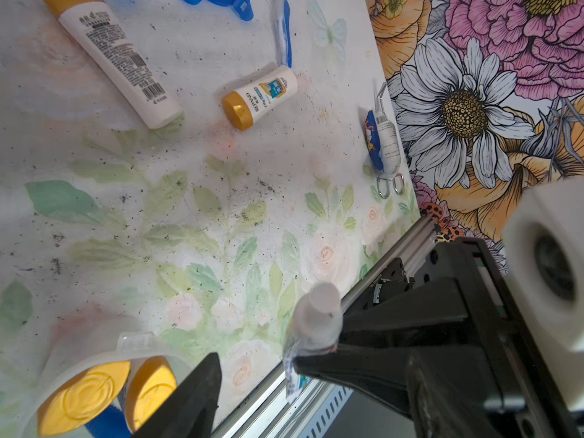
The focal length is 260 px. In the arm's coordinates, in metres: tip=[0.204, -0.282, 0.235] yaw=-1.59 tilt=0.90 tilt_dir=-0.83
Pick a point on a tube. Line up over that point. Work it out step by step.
Tube: at (89, 21)
Where the gripper would land: (167, 293)
Error right in the picture ≈ -0.075 m
Error up in the picture ≈ 0.225 m
Picture right, in the arm's axes = (cos(yaw), sin(yaw)) = (cos(-1.59), sin(-1.59)) = (-0.019, -1.000)
Picture up, in the arm's axes = (-sin(yaw), cos(yaw)) = (1.000, -0.019)
Move = error right × picture right + error up × picture up = -0.075 × (-0.019, -1.000) + 0.225 × (1.000, -0.019) = (0.226, 0.071) m
New position = tip + move = (0.204, -0.282) + (0.226, 0.071) = (0.430, -0.211) m
Distance to move = √(0.226² + 0.071²) = 0.237 m
Lined up before moving (within 0.02 m)? 0.237 ≥ 0.02, so no
